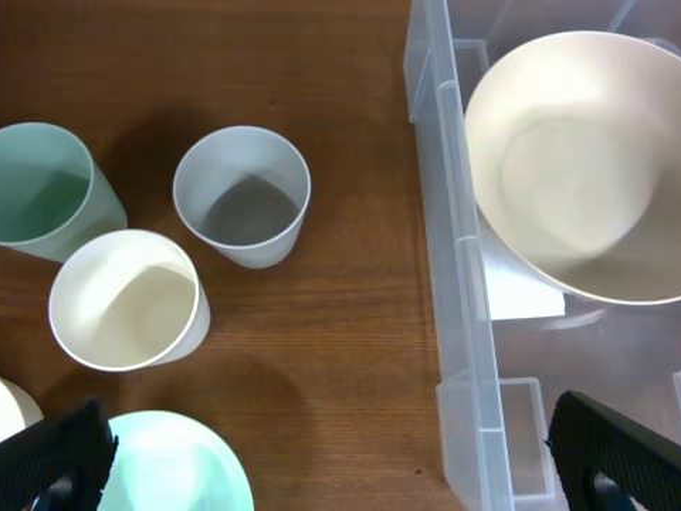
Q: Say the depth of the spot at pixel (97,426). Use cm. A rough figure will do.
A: Around 9cm
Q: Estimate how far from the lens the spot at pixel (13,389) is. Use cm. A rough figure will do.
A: Around 28cm
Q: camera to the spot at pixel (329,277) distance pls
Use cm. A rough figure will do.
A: Around 34cm
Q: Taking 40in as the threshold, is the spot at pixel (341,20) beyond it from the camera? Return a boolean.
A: False
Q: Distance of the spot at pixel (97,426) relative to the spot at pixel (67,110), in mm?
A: Around 356mm
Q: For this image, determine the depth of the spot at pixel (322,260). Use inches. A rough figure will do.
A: Around 13in
